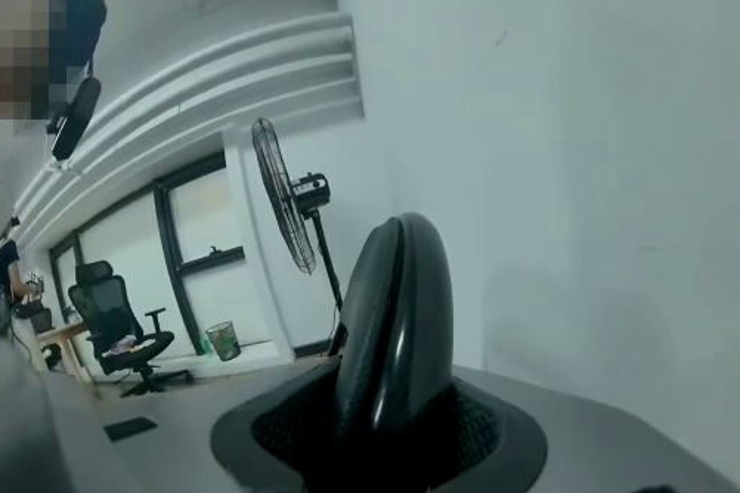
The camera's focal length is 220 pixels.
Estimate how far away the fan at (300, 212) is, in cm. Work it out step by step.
Real span ≈ 24.3 cm
Endpoints: (278, 221), (326, 204)
Apparent span = √((326 - 278)² + (221 - 204)²) = 51 px
Depth = focal length × real span / apparent span = 220 × 24.3 / 51 = 104.8 cm
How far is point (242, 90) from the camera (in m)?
1.203
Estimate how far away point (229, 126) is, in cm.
127.3
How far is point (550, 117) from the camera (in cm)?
20.6
